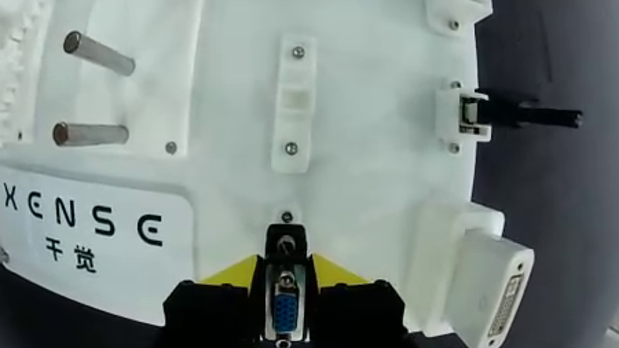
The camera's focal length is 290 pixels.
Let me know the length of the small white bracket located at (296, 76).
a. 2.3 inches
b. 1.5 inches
a
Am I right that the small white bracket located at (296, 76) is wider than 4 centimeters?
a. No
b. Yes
a
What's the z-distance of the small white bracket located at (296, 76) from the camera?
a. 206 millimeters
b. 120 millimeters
b
